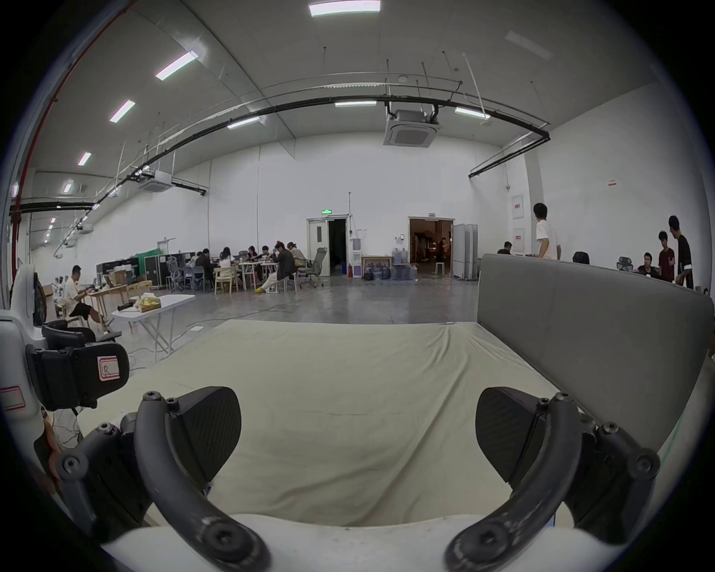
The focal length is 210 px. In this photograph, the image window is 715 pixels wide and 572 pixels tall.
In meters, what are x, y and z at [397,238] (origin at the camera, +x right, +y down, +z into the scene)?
(1.396, -1.663, 7.175)

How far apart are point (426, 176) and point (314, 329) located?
732.9 centimetres

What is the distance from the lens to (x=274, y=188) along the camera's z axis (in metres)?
6.961

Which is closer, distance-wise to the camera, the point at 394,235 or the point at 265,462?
the point at 265,462

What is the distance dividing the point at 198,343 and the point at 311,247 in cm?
653.7

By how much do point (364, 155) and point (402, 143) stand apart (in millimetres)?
3333

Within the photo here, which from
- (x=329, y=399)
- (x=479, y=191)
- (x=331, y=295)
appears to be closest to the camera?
(x=329, y=399)

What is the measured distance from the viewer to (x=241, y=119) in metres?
2.812

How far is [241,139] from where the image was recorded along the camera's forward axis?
5816 mm

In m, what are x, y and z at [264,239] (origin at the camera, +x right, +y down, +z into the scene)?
(-3.468, -1.747, 7.342)

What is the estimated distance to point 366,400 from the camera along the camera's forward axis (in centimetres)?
70.8

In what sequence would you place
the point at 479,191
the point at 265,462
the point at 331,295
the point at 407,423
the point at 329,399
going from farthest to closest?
the point at 479,191, the point at 331,295, the point at 329,399, the point at 407,423, the point at 265,462

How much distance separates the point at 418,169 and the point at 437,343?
289.29 inches

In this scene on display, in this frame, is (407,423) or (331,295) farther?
(331,295)

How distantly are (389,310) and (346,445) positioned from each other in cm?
327.5

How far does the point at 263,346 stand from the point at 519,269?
1493mm

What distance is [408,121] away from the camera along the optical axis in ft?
9.932

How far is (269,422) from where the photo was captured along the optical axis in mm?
569

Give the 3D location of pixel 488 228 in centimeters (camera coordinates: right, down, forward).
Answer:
(501.1, -219.1, 690.5)

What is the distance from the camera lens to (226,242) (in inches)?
291.29

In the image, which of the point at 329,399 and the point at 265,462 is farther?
the point at 329,399

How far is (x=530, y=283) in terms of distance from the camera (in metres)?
0.810

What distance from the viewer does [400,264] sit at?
6.668m
